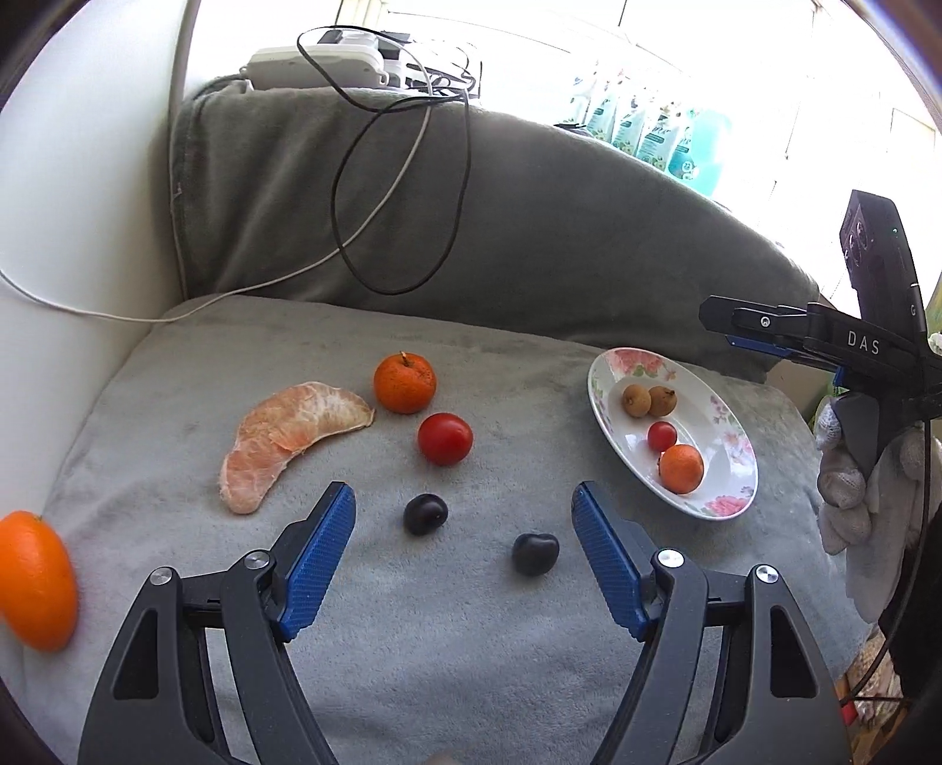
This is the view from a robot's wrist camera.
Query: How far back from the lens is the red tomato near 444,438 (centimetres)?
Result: 20.5 cm.
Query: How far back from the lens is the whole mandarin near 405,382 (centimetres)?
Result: 22.4 cm.
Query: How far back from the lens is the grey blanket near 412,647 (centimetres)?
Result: 13.3 cm.
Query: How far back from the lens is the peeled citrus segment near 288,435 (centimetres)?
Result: 18.4 cm.
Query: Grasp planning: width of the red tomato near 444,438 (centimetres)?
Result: 3.3 cm.
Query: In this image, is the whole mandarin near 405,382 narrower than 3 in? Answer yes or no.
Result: Yes.
